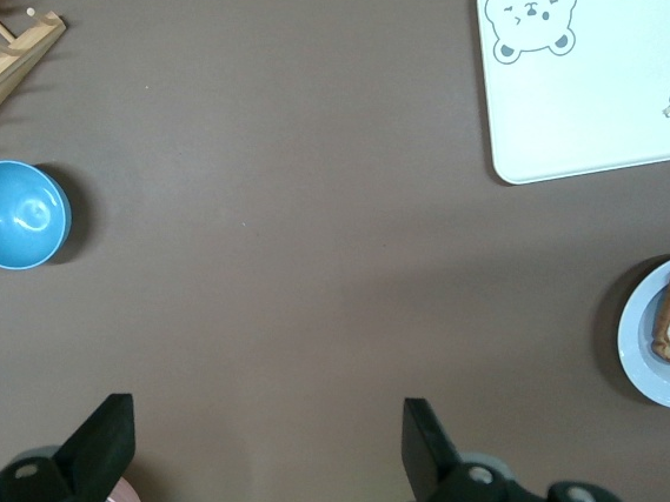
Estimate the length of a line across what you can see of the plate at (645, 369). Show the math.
Physical span ≈ 15.8 cm
Edge pixels: (644, 279), (644, 394)
Span in pixels = 394 - 279 = 115 px
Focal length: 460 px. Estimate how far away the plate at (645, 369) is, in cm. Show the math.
Distance from the camera = focal length · physical span / span in pixels = 460 · 15.8 / 115 = 63.2 cm
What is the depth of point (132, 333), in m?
0.637
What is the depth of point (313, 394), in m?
0.648
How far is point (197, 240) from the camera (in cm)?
61.8
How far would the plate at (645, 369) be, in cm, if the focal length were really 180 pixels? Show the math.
Distance from the camera = focal length · physical span / span in pixels = 180 · 15.8 / 115 = 24.7 cm
